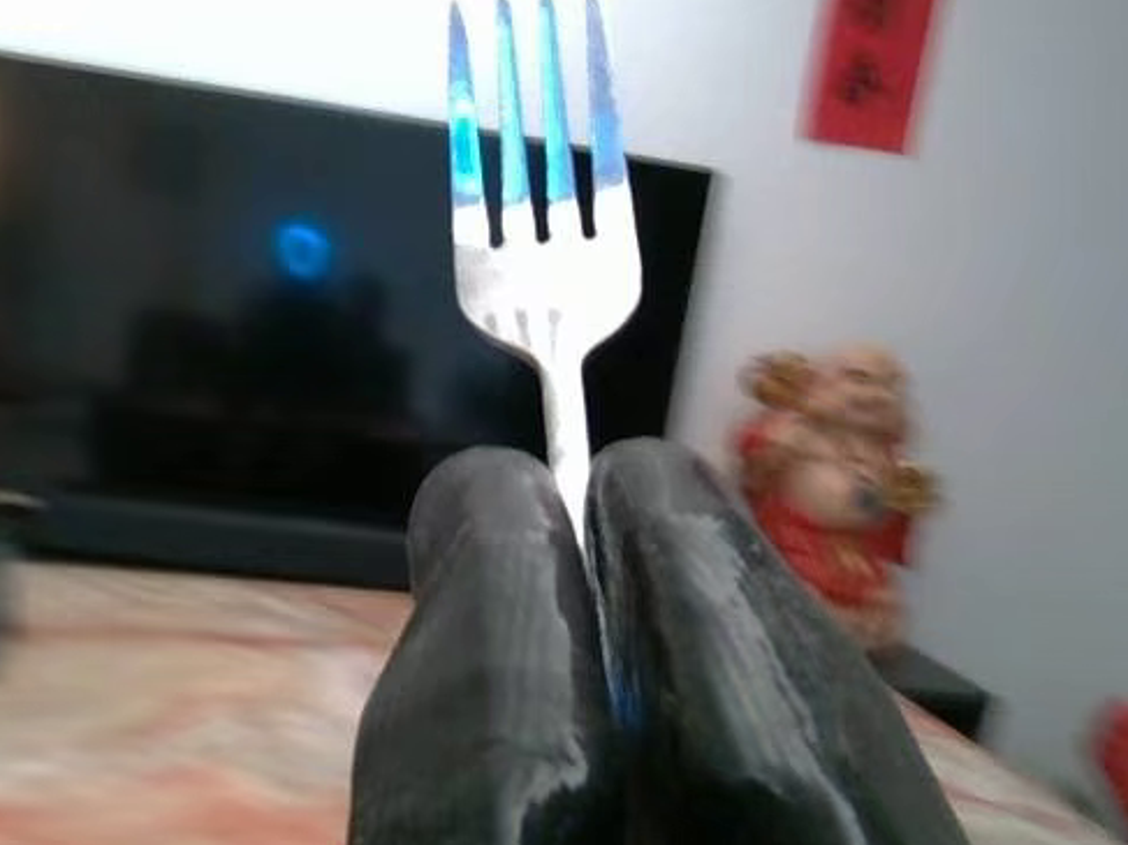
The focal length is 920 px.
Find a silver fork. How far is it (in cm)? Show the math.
Position in the image: (554, 297)
Endpoints: (455, 274), (639, 251)
Size in the image = √((639 − 455)² + (274 − 251)²) = 185 px
Physical size ≈ 2.5 cm
Distance = focal length × physical size ÷ size in the image = 920 × 2.5 ÷ 185 = 12.4 cm
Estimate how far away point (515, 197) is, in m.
0.127
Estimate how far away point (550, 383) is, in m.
0.114
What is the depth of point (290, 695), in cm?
60.4
